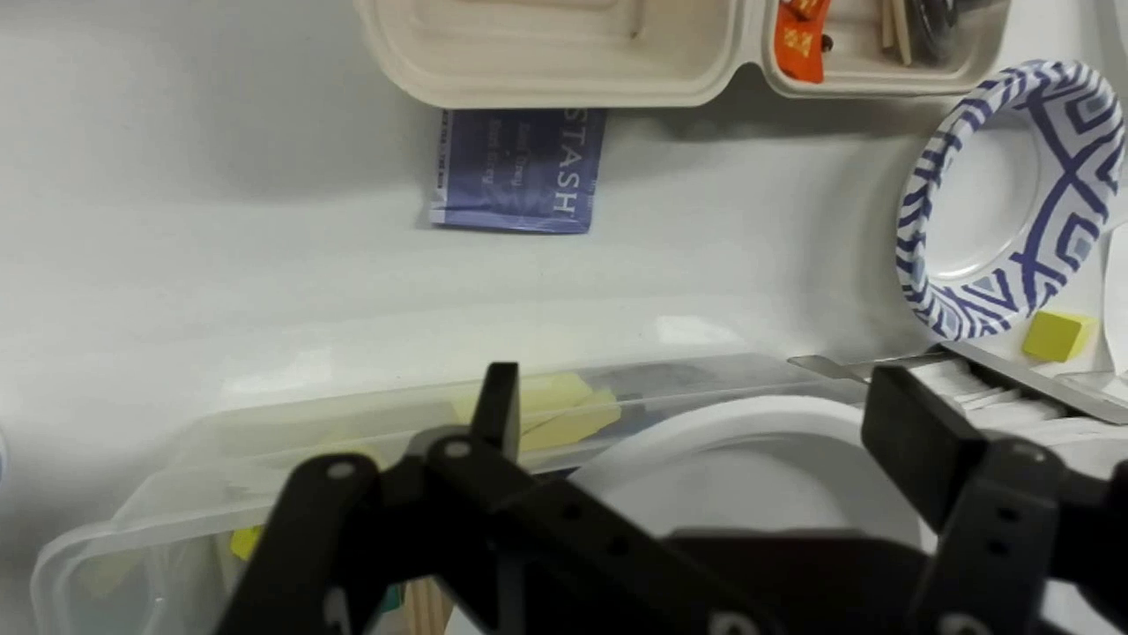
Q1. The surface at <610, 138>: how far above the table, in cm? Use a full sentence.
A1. Relative to the table, the height of the surface at <610, 138> is 0.0 cm.

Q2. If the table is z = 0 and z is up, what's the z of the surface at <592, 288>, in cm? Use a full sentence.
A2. The surface at <592, 288> is 0.0 cm above the table.

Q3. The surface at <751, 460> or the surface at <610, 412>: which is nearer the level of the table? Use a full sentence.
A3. Of the surface at <751, 460> and the surface at <610, 412>, the surface at <610, 412> is lower.

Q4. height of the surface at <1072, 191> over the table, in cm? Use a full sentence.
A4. Relative to the table, the height of the surface at <1072, 191> is 2.3 cm.

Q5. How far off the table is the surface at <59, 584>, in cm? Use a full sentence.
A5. Measured up from the table, the surface at <59, 584> is at 11.3 cm.

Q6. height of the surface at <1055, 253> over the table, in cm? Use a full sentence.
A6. Measured up from the table, the surface at <1055, 253> is at 2.4 cm.

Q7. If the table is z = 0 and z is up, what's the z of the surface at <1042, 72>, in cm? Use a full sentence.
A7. Measured up from the table, the surface at <1042, 72> is at 4.2 cm.

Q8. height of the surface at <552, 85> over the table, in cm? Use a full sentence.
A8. Measured up from the table, the surface at <552, 85> is at 5.3 cm.

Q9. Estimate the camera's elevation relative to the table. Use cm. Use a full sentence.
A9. The lens's height over the table is 28.8 cm.

